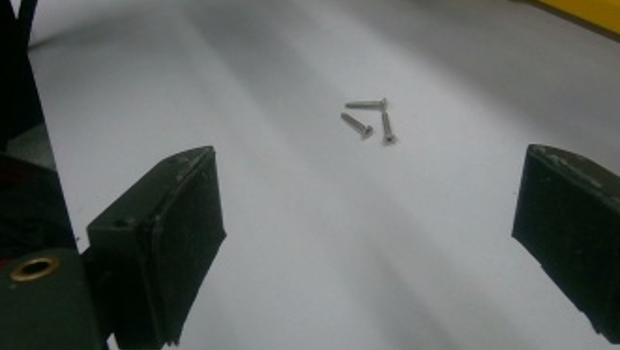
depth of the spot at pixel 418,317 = 158 millimeters.
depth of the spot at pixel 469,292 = 158 millimeters.
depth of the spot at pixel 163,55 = 323 millimeters.
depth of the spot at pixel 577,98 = 203 millimeters.
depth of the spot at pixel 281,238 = 196 millimeters.
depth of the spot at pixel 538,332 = 143 millimeters.
